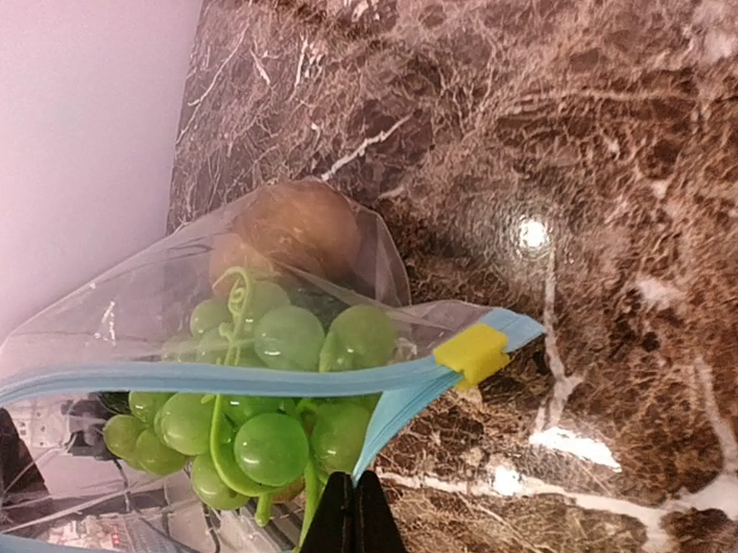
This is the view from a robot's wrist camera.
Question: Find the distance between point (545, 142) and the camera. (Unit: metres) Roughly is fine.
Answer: 0.13 metres.

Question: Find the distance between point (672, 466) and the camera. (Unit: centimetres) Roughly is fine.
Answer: 9 centimetres.

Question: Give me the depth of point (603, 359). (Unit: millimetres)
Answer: 114 millimetres.

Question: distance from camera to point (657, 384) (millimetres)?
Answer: 99 millimetres.

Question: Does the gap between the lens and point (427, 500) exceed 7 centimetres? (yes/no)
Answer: Yes.

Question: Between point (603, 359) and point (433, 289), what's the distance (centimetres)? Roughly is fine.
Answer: 8 centimetres.

